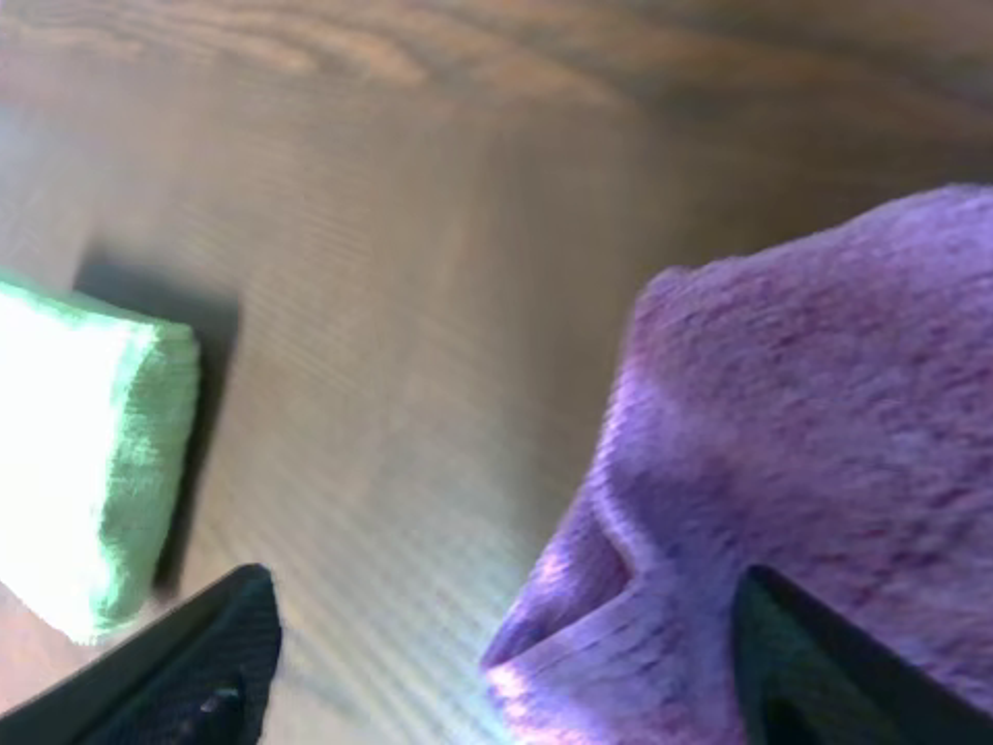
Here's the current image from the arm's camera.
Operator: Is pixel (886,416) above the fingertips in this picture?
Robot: Yes
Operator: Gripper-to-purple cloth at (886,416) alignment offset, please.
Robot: Right by 2 inches, up by 1 inch
